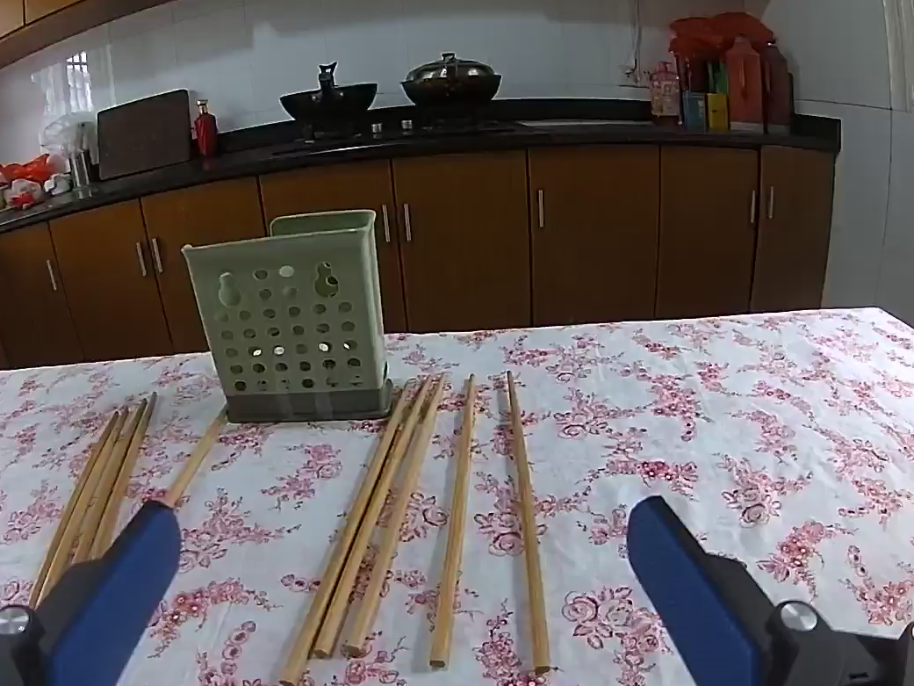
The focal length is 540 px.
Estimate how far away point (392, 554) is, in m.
0.268
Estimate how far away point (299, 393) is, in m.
0.391
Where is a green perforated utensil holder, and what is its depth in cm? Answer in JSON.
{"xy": [292, 319], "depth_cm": 36.3}
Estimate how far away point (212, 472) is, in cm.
34.5
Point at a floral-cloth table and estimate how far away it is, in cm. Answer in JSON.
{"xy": [804, 451], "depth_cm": 29.2}
